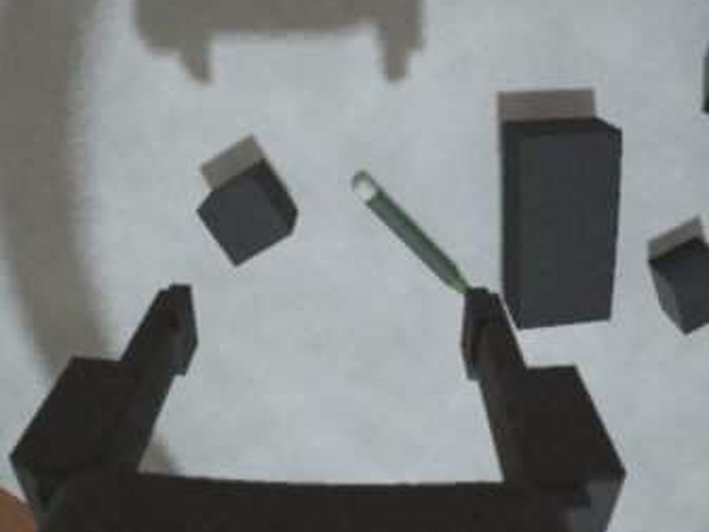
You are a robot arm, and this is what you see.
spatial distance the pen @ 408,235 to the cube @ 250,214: 3 inches
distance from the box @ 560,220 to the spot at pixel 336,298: 5 inches
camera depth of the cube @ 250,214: 12 inches
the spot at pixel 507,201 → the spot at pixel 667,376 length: 7 inches
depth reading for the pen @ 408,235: 13 inches
